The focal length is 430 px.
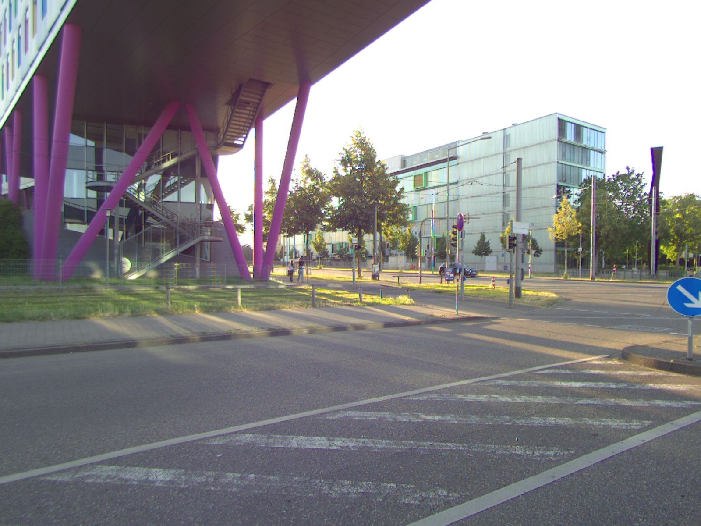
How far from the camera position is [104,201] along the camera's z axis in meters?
26.9

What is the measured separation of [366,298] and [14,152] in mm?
30511

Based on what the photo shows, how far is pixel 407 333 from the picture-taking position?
10.1 meters

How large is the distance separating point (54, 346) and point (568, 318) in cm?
1336

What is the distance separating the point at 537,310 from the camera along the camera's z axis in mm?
16019

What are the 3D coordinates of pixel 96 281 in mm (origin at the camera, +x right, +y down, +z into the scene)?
(-13811, 983, 22947)

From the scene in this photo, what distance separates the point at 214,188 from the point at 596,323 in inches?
1019

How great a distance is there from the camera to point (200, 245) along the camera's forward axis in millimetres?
35558

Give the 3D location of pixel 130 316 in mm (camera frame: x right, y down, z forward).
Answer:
(-5598, 1304, 10764)

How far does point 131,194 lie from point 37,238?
6725 mm

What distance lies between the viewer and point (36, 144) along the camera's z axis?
24880mm

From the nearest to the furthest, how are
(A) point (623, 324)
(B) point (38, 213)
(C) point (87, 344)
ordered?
(C) point (87, 344)
(A) point (623, 324)
(B) point (38, 213)

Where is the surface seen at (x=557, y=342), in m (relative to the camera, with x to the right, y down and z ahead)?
(4.24, 1.56, 9.03)

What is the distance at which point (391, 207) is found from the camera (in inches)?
1523

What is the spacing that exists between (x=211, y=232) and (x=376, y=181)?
605 inches

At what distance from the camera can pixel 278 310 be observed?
12826mm

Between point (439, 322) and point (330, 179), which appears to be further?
point (330, 179)

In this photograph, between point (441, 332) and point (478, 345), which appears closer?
point (478, 345)

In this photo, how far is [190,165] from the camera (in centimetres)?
3481

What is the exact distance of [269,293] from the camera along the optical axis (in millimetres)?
19782

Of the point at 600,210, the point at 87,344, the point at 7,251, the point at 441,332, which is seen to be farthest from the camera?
the point at 600,210

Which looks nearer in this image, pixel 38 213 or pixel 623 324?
pixel 623 324

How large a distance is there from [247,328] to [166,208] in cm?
2491
